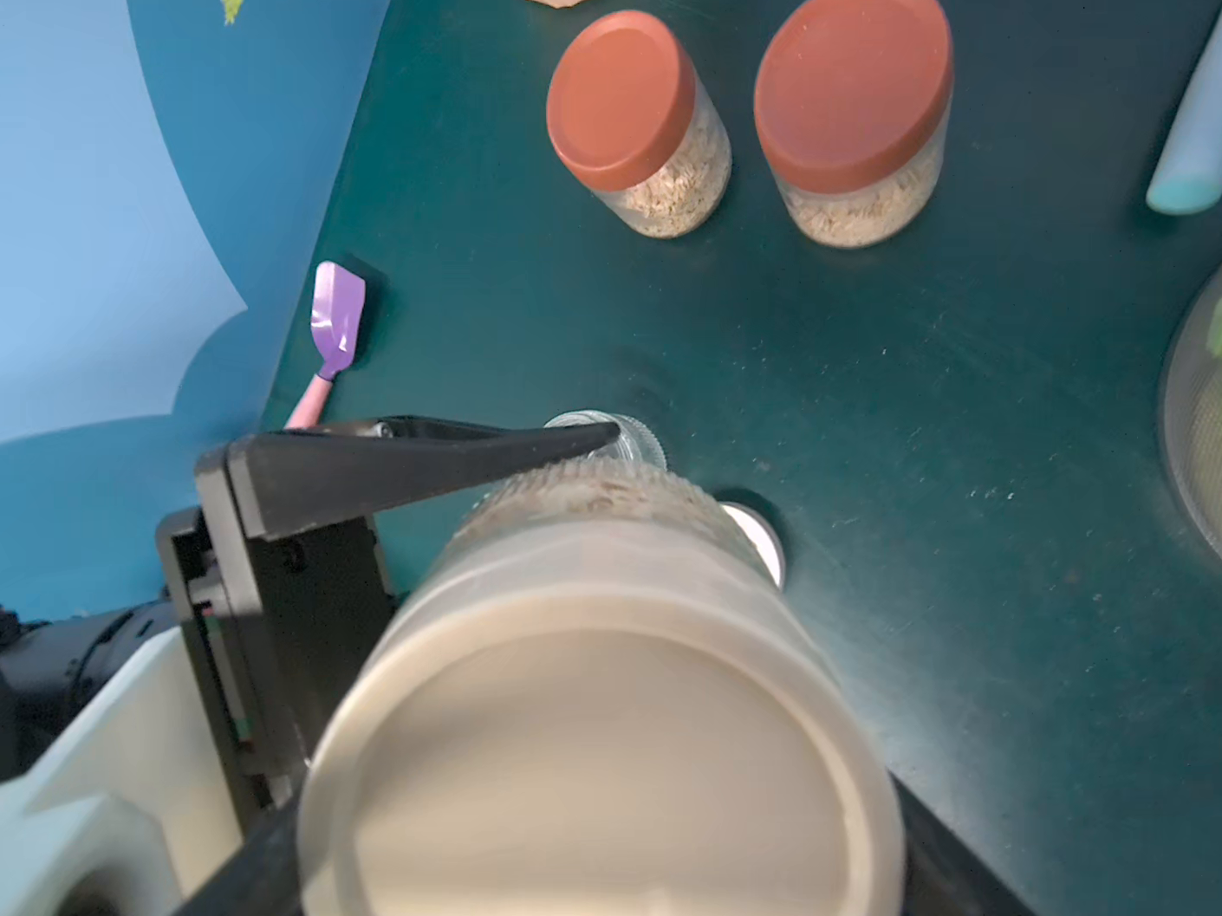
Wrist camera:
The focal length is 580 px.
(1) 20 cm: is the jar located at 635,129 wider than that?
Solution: No.
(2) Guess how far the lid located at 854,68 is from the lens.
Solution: 25.3 cm or so.
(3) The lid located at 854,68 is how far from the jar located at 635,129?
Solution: Straight line: 10.4 cm.
